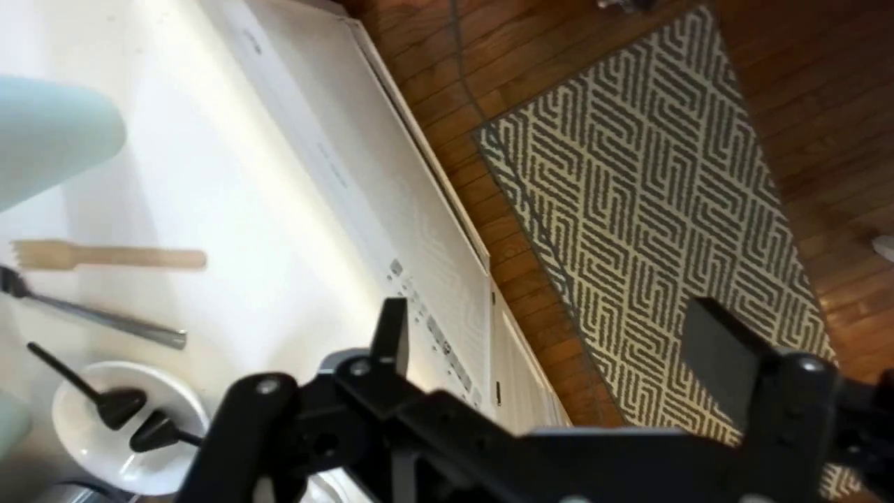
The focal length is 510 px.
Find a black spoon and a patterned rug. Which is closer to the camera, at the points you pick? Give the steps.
Black spoon: pixel (156, 434), depth ~ 43.2 cm
Patterned rug: pixel (625, 158), depth ~ 128.6 cm
Compare the depths: 43.2 < 128.6
Closer: black spoon
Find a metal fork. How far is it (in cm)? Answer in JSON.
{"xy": [159, 334], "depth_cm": 42.4}
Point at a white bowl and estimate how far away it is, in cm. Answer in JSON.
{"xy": [147, 474], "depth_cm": 44.8}
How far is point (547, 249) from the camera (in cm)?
138.3
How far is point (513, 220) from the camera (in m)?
1.364
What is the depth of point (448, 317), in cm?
62.8
